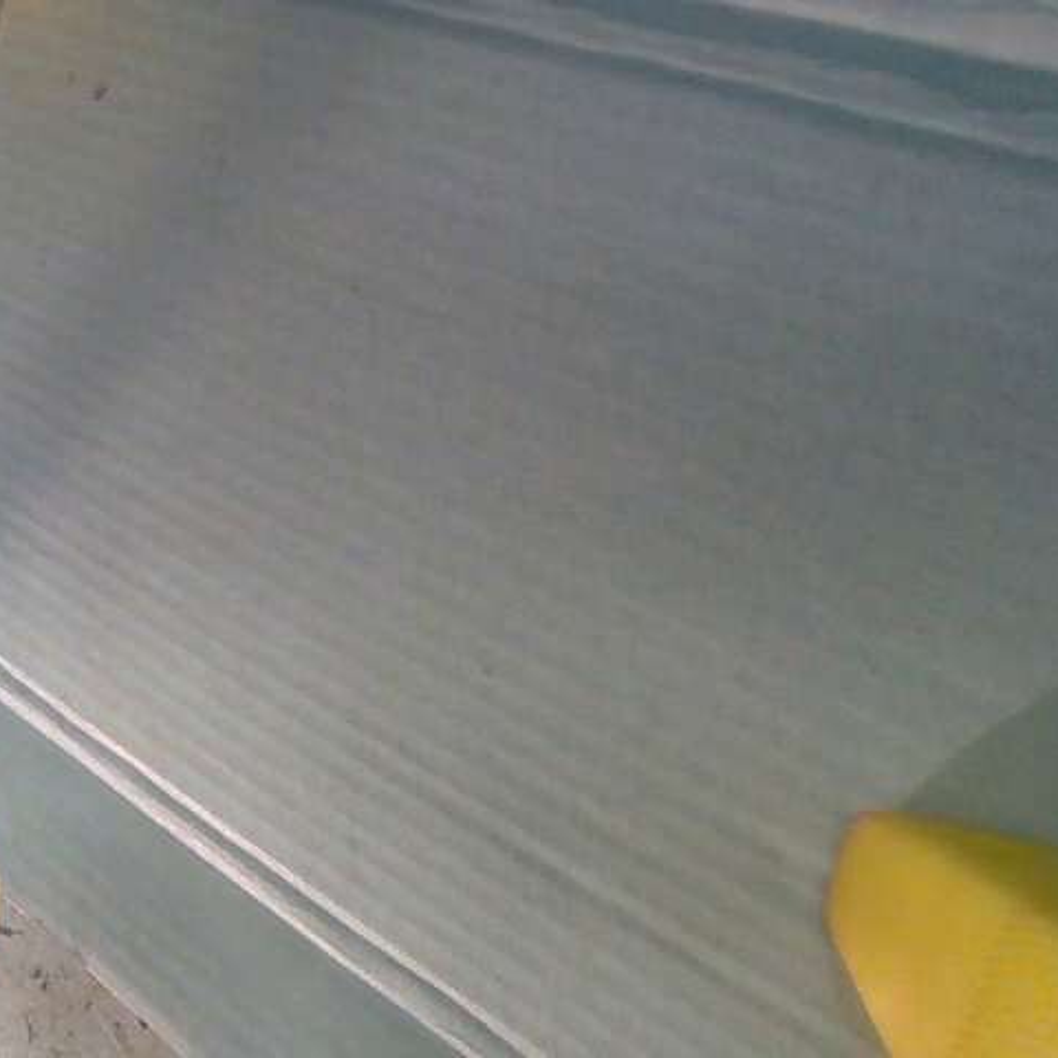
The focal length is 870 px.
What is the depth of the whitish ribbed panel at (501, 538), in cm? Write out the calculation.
Physical size ≈ 11.5 cm
Edge pixels: (401, 951), (614, 73)
Size in the image = sqrt((614 - 401)^2 + (951 - 73)^2) = 903 px
Depth = focal length * physical size / size in the image = 870 * 11.5 / 903 = 11.1 cm
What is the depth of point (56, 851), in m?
0.146
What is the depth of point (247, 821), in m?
0.128
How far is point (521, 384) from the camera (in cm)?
10.7
